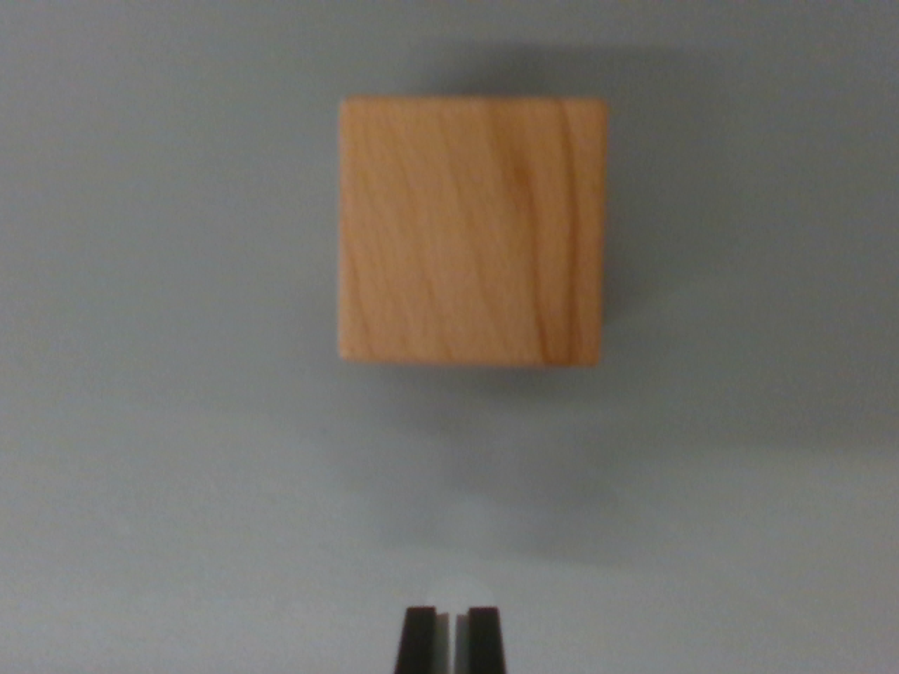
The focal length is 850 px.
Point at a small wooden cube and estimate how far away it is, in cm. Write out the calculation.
Pixel: (472, 197)
Opposite edges: (471, 364), (473, 99)
Span in the image = sqrt((473 - 471)^2 + (364 - 99)^2) = 265 px
Actual span ≈ 4.3 cm
Depth = focal length * actual span / span in the image = 850 * 4.3 / 265 = 13.8 cm
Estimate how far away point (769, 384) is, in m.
0.187
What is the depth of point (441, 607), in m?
0.191
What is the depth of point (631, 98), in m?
0.181
